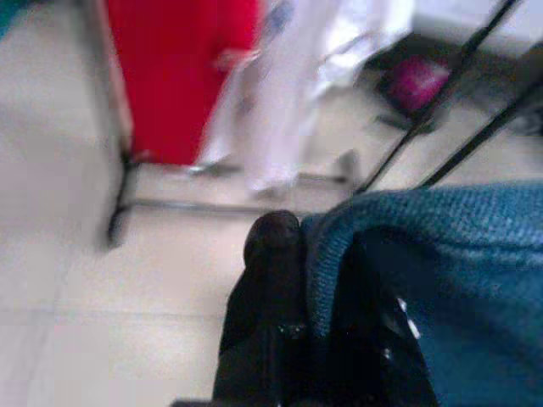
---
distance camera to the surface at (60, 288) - 747 mm
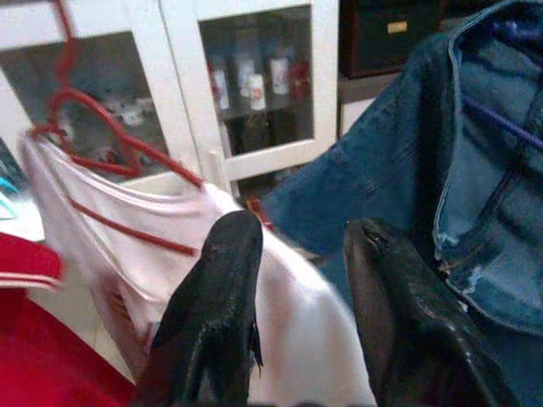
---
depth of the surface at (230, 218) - 92 mm
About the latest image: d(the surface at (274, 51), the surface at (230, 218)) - 774 mm
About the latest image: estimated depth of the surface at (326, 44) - 772 mm
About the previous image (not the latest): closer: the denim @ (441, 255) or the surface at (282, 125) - the denim @ (441, 255)
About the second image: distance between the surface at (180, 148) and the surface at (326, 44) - 403 mm
